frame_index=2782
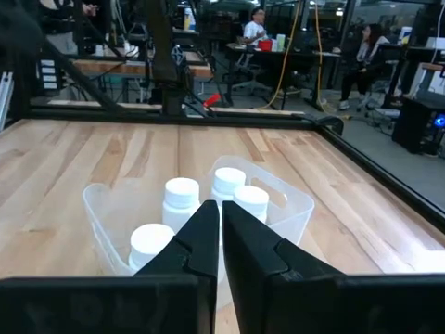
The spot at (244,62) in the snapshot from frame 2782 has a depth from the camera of 4032 mm.
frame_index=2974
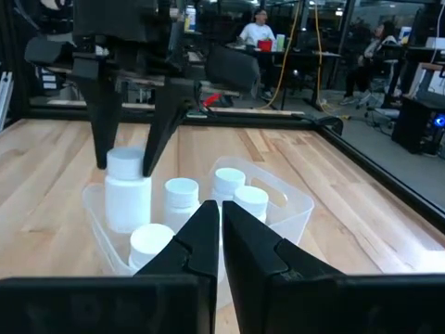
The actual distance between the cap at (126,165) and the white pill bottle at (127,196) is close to 27 mm.
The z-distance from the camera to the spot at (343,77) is 4415 mm.
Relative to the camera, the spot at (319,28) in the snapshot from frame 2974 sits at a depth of 4061 mm.
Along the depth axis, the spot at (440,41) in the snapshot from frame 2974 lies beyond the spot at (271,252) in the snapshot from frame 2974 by 3671 mm.
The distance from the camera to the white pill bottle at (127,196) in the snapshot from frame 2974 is 248 mm.
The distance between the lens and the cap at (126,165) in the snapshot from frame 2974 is 241 mm.
